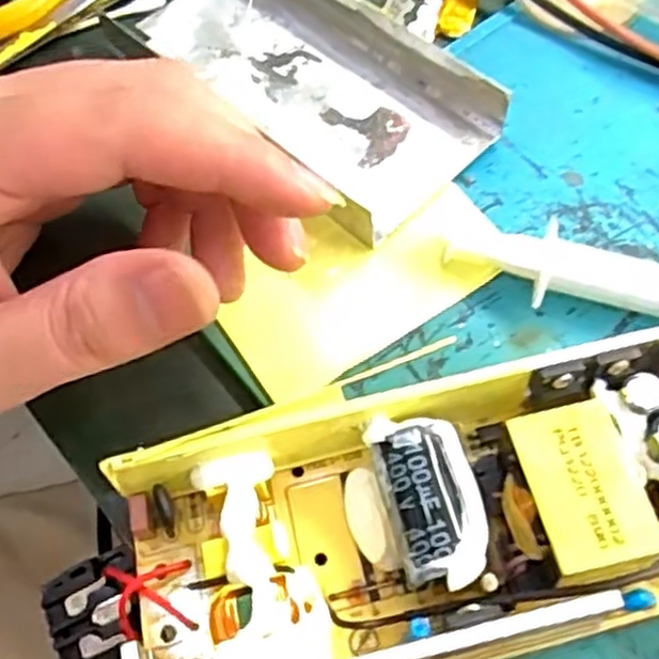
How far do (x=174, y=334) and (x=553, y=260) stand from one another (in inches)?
4.11

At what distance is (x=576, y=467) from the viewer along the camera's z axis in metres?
0.170

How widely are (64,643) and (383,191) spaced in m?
0.143

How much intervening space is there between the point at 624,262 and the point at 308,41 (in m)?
0.127

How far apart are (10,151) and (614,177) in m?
0.170

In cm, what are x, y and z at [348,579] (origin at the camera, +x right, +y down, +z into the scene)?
(0.4, 5.6, 18.5)

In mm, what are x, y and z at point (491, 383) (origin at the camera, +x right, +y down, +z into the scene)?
(37, 12, 183)

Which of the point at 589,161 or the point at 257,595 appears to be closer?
the point at 257,595

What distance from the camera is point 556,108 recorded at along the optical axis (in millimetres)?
246

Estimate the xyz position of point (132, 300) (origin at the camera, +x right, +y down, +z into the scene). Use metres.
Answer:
(-0.039, -0.006, 0.156)

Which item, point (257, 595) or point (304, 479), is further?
point (304, 479)

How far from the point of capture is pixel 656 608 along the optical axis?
177 millimetres

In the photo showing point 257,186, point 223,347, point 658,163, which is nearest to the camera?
point 257,186

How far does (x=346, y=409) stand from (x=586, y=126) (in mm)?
127

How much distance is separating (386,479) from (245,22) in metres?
0.169

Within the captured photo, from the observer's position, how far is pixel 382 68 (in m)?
0.254

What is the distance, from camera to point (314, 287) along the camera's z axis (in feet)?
0.719

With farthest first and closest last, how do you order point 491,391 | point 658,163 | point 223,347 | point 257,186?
point 658,163 → point 223,347 → point 491,391 → point 257,186

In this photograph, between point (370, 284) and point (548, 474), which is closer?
point (548, 474)

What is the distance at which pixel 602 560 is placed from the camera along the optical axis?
16.2cm

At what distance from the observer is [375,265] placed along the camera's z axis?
0.722ft

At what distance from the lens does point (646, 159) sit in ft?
0.776

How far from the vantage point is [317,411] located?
18.1cm
